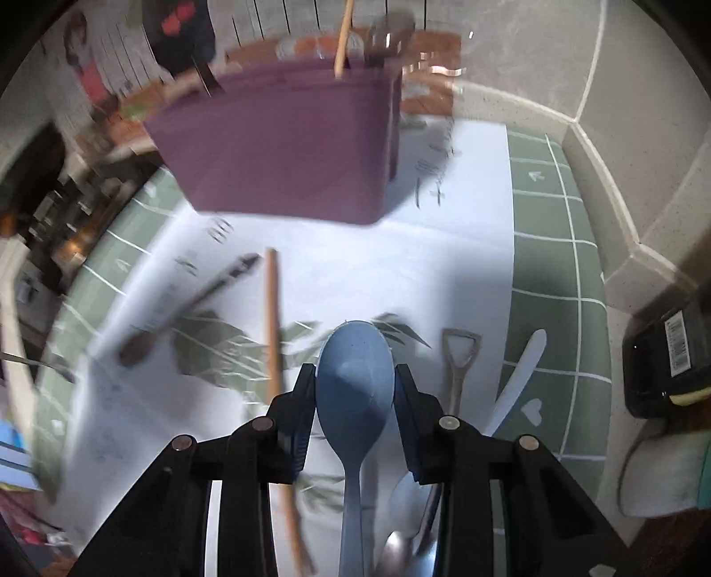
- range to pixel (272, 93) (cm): 10
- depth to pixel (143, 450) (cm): 12
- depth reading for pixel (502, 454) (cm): 6
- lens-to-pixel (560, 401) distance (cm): 11
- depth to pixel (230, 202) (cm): 19
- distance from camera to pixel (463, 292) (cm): 16
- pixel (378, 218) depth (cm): 18
